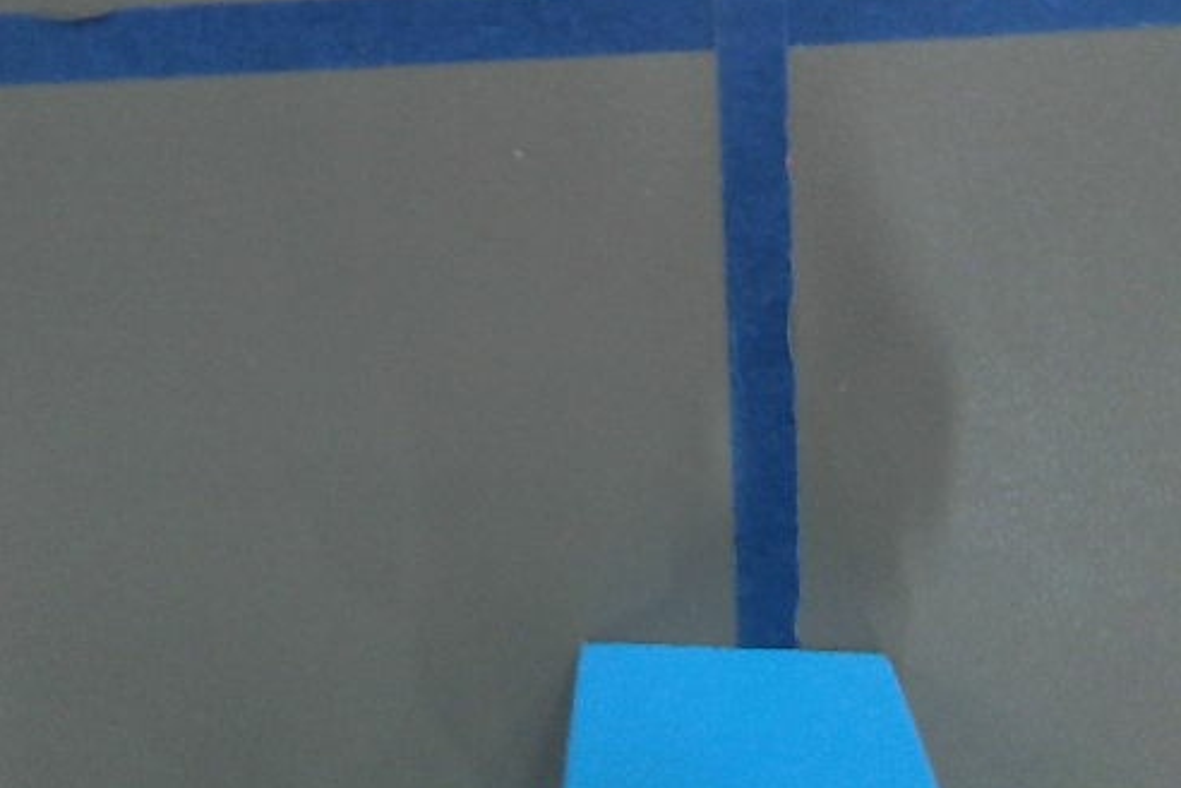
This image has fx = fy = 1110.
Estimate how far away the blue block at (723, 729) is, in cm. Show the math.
Physical span ≈ 4.8 cm
Endpoints: (572, 729), (915, 729)
Apparent span = 915 - 572 = 343 px
Distance from the camera = focal length × physical span / apparent span = 1110 × 4.8 / 343 = 15.5 cm
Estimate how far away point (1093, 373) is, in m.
0.170
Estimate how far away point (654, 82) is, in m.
0.162
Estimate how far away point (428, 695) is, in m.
0.180
